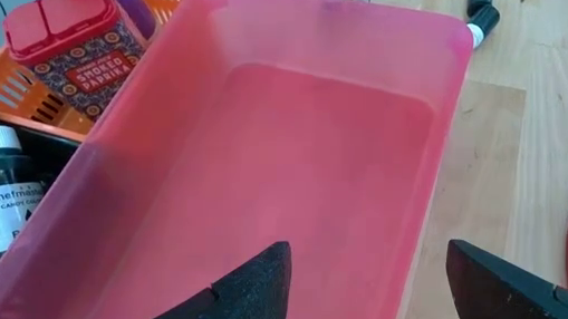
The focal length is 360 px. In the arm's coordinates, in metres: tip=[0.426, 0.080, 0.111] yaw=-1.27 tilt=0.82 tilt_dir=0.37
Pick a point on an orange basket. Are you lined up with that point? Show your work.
Orange basket: at (26, 106)
Going straight down, the gripper lands at: (366, 311)
Gap right in the image: about -0.241 m
Gap up in the image: about 0.142 m
Image right, in the arm's axes = (cos(yaw), sin(yaw)) = (cos(-1.27), sin(-1.27)) = (0.296, -0.955)
Image up, in the arm's axes = (-sin(yaw), cos(yaw)) = (0.955, 0.296)
Move = gap right * image right + gap up * image up = -0.241 * (0.296, -0.955) + 0.142 * (0.955, 0.296) = (0.064, 0.272) m
New position = tip + move = (0.426, 0.080) + (0.064, 0.272) = (0.490, 0.352) m
Distance to move = sqrt(0.064^2 + 0.272^2) = 0.279 m
Lined up (within 0.02 m)? 0.279 >= 0.02, so no
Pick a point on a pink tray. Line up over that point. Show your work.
Pink tray: at (265, 142)
Going straight down, the gripper lands at: (366, 311)
Gap right in the image: about -0.068 m
Gap up in the image: about 0.118 m
Image right, in the arm's axes = (cos(yaw), sin(yaw)) = (cos(-1.27), sin(-1.27)) = (0.296, -0.955)
Image up, in the arm's axes = (-sin(yaw), cos(yaw)) = (0.955, 0.296)
Move = gap right * image right + gap up * image up = -0.068 * (0.296, -0.955) + 0.118 * (0.955, 0.296) = (0.093, 0.100) m
New position = tip + move = (0.426, 0.080) + (0.093, 0.100) = (0.519, 0.180) m
Distance to move = sqrt(0.093^2 + 0.100^2) = 0.137 m
Lined up before the move (within 0.02 m)? 0.137 >= 0.02, so no
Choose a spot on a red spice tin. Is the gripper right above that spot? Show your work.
Red spice tin: at (74, 37)
Going straight down, the gripper lands at: (366, 311)
Gap right in the image: about -0.164 m
Gap up in the image: about 0.143 m
Image right, in the arm's axes = (cos(yaw), sin(yaw)) = (cos(-1.27), sin(-1.27)) = (0.296, -0.955)
Image up, in the arm's axes = (-sin(yaw), cos(yaw)) = (0.955, 0.296)
Move = gap right * image right + gap up * image up = -0.164 * (0.296, -0.955) + 0.143 * (0.955, 0.296) = (0.088, 0.199) m
New position = tip + move = (0.426, 0.080) + (0.088, 0.199) = (0.514, 0.279) m
Distance to move = sqrt(0.088^2 + 0.199^2) = 0.218 m
Lined up (within 0.02 m)? 0.218 >= 0.02, so no
